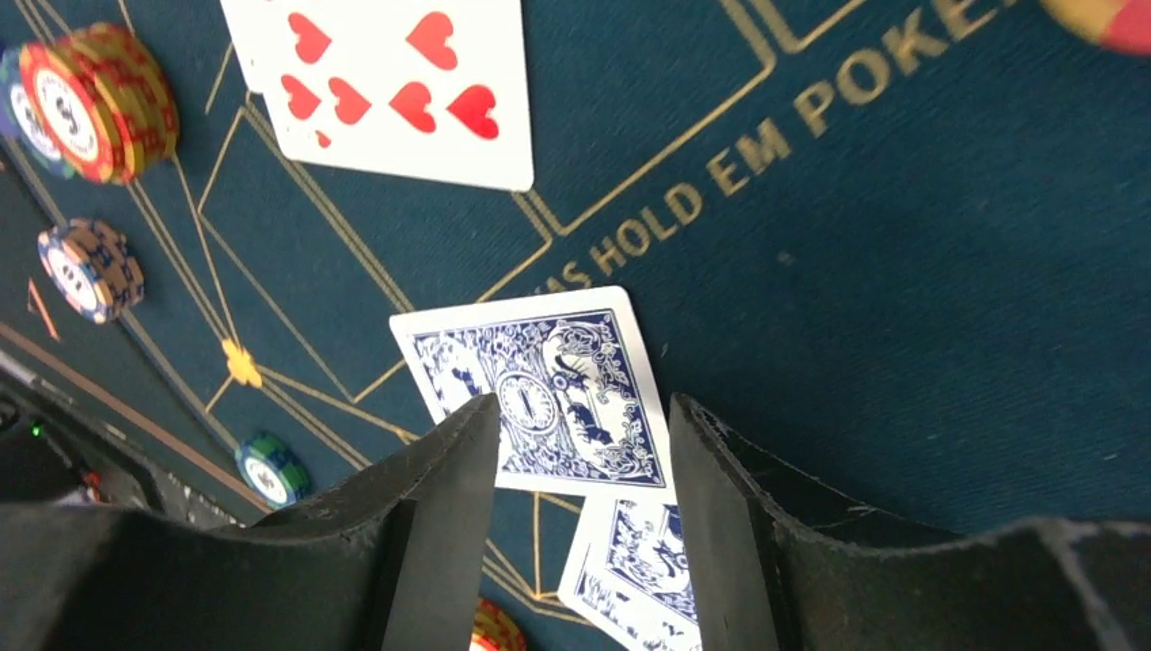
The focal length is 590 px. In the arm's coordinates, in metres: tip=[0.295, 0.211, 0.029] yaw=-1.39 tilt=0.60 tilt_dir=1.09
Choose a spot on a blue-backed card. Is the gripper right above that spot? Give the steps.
Blue-backed card: pixel (544, 351)
Where the gripper would land: (604, 409)
Offset right in the picture: about -0.018 m
Offset up in the picture: about 0.012 m
Picture right, in the arm's axes = (cos(yaw), sin(yaw)) = (cos(-1.39), sin(-1.39)) = (0.180, -0.984)
Picture up, in the arm's axes = (-sin(yaw), cos(yaw)) = (0.984, 0.180)
Move = offset right * picture right + offset up * picture up = -0.018 * (0.180, -0.984) + 0.012 * (0.984, 0.180) = (0.009, 0.020) m
New position = tip + move = (0.295, 0.211) + (0.009, 0.020) = (0.304, 0.231) m
Distance to move = sqrt(0.009^2 + 0.020^2) = 0.022 m
Lined up (within 0.02 m)? 0.022 >= 0.02, so no
